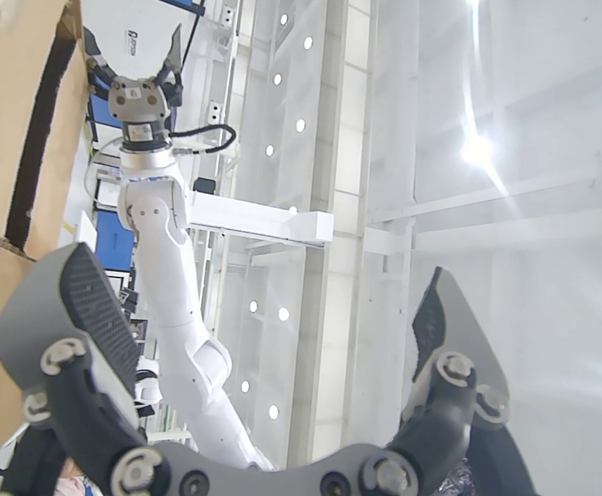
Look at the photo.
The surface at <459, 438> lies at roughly 7cm from the camera.
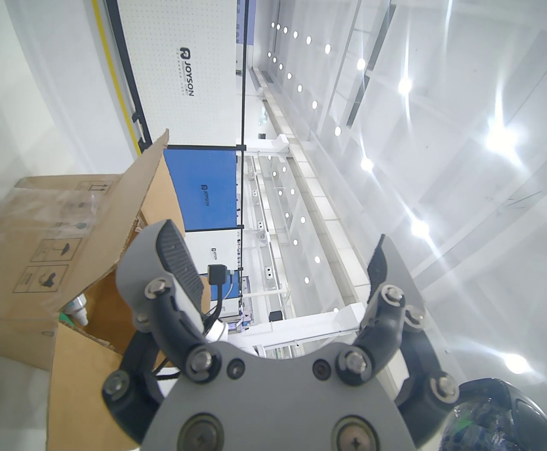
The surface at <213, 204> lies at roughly 304cm from the camera.
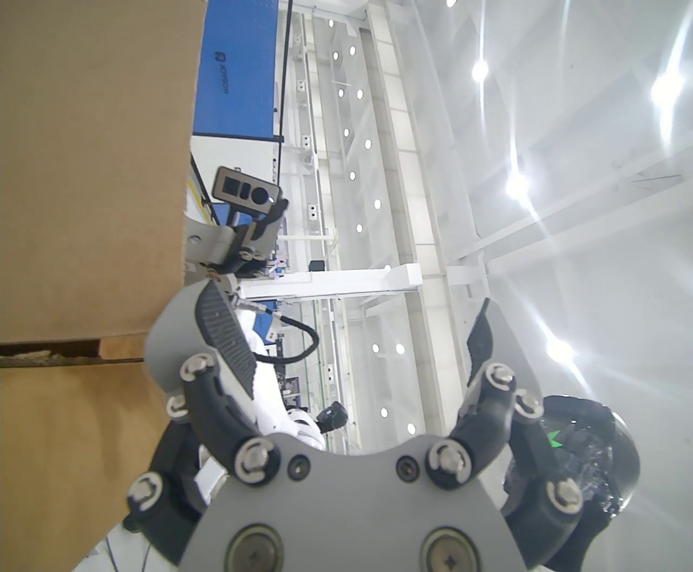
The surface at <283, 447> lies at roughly 7cm from the camera.
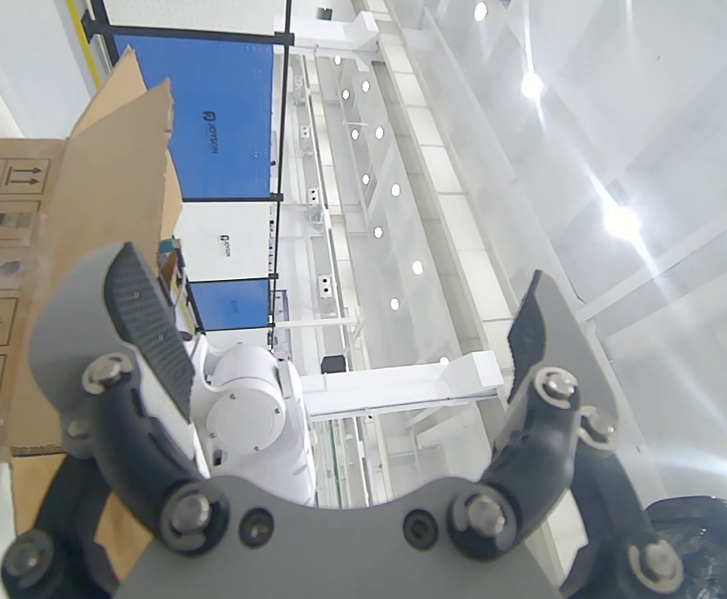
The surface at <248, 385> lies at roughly 37cm from the camera.
